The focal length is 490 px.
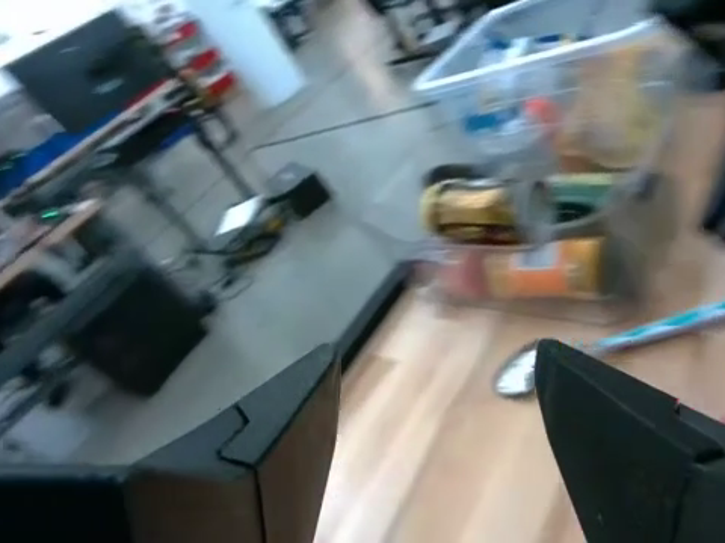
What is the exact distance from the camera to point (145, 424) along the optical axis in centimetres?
240.5

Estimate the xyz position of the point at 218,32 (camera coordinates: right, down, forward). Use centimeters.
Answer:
(-138.5, -231.1, 481.8)

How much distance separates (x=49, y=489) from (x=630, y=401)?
0.074m

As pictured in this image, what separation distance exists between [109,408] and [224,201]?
5.903ft

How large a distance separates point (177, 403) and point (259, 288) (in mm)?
776

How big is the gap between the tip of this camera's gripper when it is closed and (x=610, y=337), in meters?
0.281

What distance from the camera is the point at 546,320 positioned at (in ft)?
1.252

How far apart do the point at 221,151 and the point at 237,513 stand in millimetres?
3475

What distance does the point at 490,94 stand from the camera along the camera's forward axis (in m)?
0.504

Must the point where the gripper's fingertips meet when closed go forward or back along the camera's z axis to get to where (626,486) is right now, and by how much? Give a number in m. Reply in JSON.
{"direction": "back", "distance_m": 0.039}

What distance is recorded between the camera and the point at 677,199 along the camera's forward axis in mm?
376

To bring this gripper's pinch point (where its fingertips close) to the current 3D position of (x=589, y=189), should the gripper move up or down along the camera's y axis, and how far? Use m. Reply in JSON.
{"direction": "up", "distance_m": 0.086}

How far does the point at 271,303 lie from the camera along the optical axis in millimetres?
2646

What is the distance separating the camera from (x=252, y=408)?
7.5 cm

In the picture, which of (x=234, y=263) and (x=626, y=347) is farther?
(x=234, y=263)

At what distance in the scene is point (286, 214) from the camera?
3.402 m

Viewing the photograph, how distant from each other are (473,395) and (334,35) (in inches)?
230.32

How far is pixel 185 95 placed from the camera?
3013 millimetres

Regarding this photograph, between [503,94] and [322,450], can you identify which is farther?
[503,94]

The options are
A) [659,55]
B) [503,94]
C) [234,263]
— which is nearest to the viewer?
[659,55]

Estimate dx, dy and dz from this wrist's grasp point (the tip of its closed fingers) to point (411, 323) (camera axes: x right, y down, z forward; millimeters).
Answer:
(31, 30, 364)

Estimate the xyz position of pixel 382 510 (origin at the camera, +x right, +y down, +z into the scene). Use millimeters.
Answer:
(14, 166, 337)

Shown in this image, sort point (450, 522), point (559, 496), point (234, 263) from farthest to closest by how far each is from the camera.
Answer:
point (234, 263) > point (450, 522) > point (559, 496)

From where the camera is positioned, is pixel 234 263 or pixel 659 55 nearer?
pixel 659 55

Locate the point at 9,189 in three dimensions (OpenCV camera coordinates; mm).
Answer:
(-1869, -437, 2708)

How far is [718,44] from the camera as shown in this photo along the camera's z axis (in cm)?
22.8

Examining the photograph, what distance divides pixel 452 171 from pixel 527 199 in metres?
0.227
